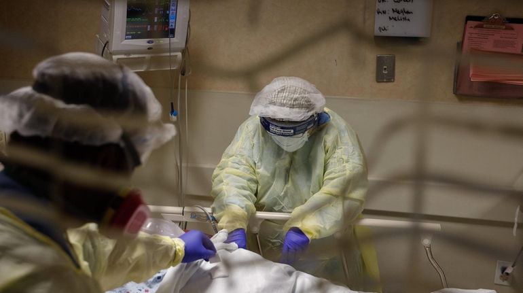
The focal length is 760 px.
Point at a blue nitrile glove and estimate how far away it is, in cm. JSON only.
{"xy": [293, 245], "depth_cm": 242.0}
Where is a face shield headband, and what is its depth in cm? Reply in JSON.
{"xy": [288, 126], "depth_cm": 298.8}
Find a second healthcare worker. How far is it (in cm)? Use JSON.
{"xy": [295, 181], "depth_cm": 301.6}
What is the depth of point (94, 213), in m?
1.574
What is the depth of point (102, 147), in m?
1.546
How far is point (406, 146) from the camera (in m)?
1.722
